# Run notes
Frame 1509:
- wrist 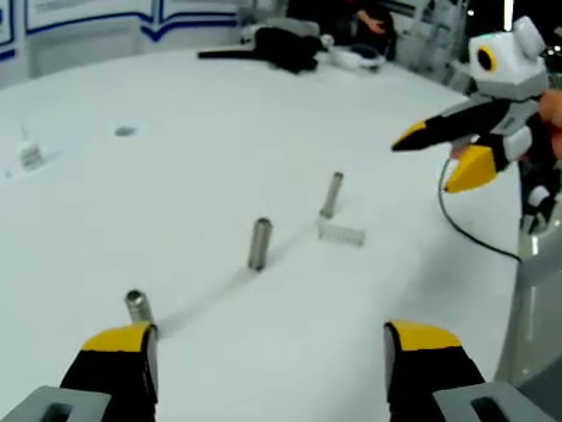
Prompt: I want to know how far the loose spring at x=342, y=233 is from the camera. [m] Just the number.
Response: 0.326

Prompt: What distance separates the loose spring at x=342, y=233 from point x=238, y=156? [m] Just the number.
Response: 0.195

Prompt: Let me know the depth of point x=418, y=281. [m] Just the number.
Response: 0.294

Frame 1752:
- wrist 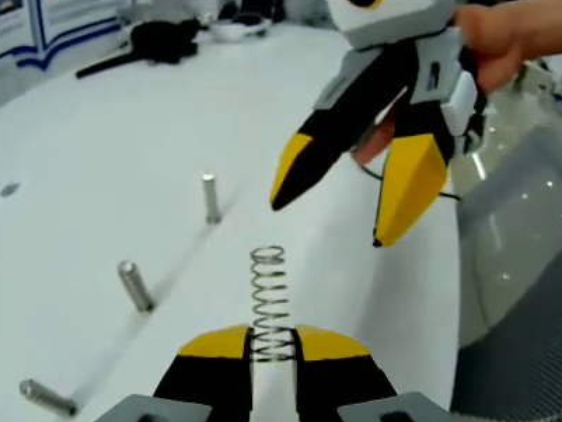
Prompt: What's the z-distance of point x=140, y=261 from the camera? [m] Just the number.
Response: 0.263

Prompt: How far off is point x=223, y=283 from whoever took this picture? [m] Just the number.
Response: 0.255

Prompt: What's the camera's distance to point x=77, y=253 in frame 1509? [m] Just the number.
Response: 0.243

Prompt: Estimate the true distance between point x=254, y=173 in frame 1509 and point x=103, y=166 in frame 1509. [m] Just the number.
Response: 0.213

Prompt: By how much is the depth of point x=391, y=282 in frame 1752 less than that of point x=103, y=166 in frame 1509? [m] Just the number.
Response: 0.088

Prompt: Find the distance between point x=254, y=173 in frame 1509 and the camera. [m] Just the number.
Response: 0.400

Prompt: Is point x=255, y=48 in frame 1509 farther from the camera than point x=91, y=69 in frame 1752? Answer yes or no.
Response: Yes

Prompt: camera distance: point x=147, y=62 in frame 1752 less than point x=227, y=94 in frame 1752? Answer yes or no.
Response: No

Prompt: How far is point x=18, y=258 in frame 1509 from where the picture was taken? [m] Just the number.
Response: 0.213

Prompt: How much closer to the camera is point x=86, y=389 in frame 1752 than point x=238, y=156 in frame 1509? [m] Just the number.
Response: 0.262

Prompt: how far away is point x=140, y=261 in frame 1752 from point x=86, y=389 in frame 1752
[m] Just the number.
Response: 0.136

